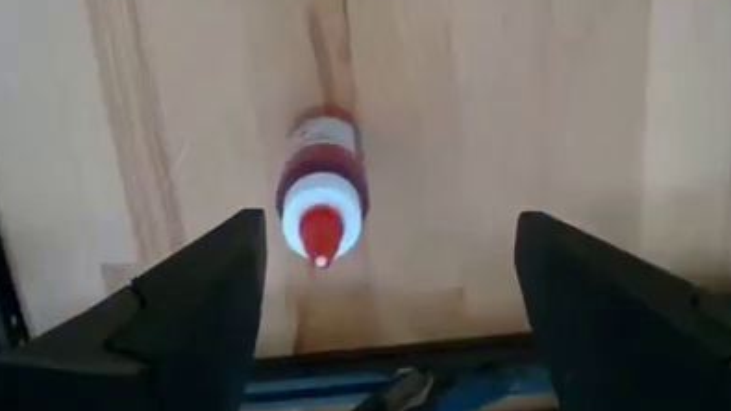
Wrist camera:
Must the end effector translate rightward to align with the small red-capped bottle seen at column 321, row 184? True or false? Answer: False.
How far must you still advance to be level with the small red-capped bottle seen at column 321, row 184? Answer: Approximately 9.2 cm.
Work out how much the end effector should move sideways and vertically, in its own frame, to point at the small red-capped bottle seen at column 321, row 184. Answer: Left 1.8 cm, down 3.2 cm.
